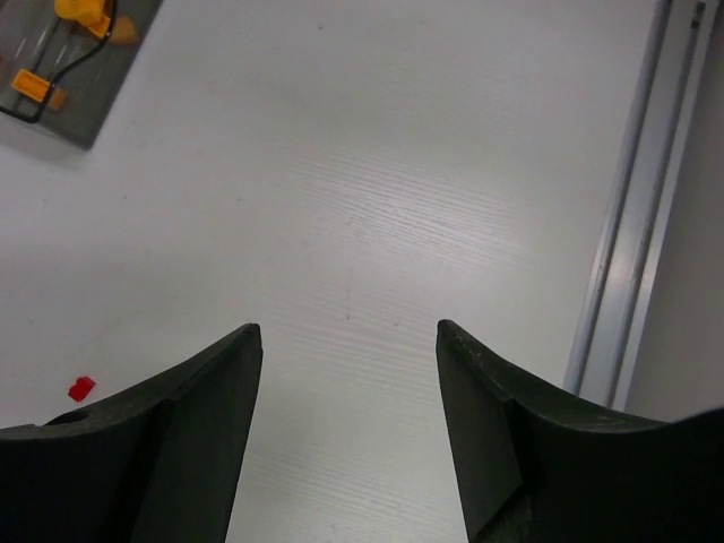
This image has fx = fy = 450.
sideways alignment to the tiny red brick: Left: 20.4 centimetres.
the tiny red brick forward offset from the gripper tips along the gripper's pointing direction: 6.9 centimetres.
